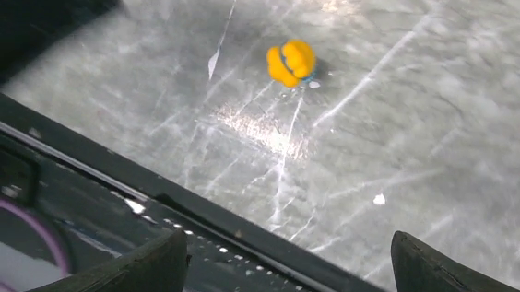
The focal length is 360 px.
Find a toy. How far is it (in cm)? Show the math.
Location: (291, 61)
Opposite edges: (269, 72), (314, 55)
Size in pixels = √((314 − 269)² + (72 − 55)²) = 48 px
Real size ≈ 3.3 cm
Depth = focal length × real size / size in pixels = 360 × 3.3 / 48 = 24.8 cm
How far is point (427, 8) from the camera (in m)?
0.26
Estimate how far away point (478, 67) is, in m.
0.26
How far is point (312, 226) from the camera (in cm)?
32.1
